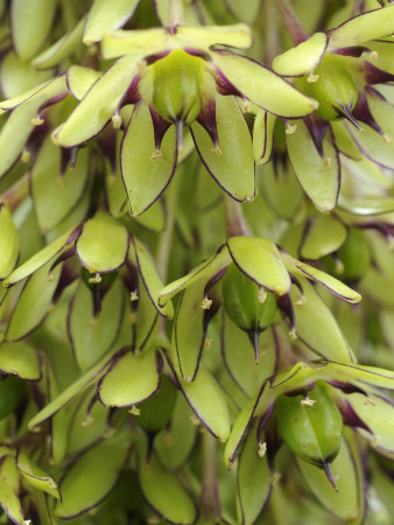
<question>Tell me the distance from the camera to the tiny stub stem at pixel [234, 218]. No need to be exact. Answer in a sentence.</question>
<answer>The camera sees the tiny stub stem at pixel [234, 218] at a depth of 16 cm.</answer>
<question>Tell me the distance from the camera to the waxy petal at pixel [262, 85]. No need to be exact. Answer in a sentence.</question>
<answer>The camera sees the waxy petal at pixel [262, 85] at a depth of 14 cm.</answer>
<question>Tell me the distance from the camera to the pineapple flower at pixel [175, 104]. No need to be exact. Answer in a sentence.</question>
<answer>The camera sees the pineapple flower at pixel [175, 104] at a depth of 14 cm.</answer>
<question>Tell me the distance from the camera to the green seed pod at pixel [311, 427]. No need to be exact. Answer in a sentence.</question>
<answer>The camera sees the green seed pod at pixel [311, 427] at a depth of 15 cm.</answer>
